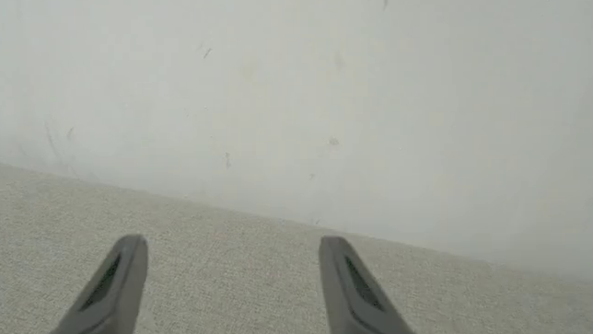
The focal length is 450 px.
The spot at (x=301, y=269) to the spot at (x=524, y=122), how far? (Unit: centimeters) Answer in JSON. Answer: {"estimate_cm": 27.6}
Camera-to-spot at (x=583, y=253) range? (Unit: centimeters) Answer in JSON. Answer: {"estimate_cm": 53.0}
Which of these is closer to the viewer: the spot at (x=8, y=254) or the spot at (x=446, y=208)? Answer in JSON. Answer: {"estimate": "spot at (x=8, y=254)"}
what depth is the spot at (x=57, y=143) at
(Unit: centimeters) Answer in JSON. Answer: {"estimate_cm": 61.3}
